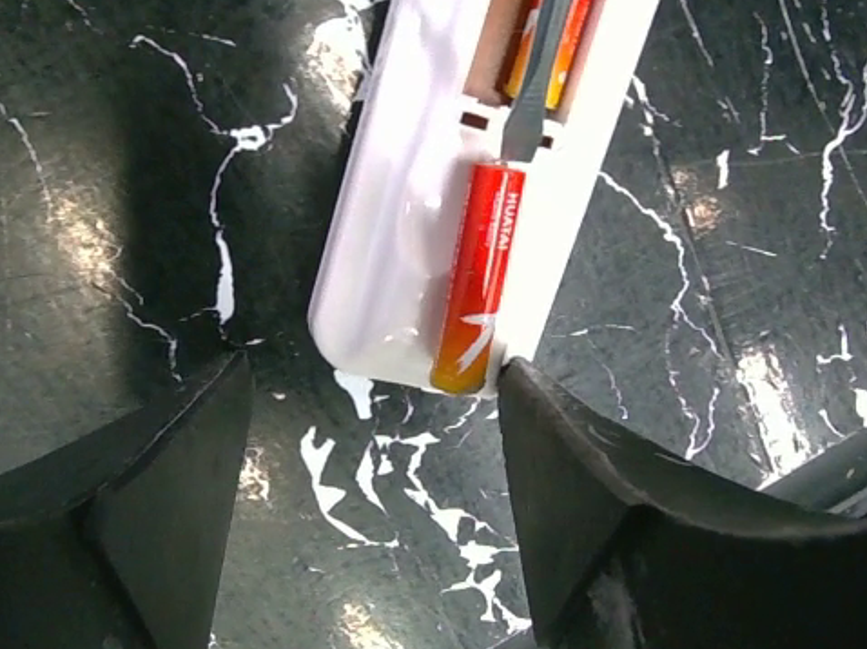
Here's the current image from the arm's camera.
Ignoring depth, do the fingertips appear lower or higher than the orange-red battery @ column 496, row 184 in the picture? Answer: lower
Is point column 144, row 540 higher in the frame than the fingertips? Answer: no
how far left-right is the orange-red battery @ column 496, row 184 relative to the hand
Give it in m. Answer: right by 0.023 metres
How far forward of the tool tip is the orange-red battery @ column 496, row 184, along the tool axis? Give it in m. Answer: 0.018 metres
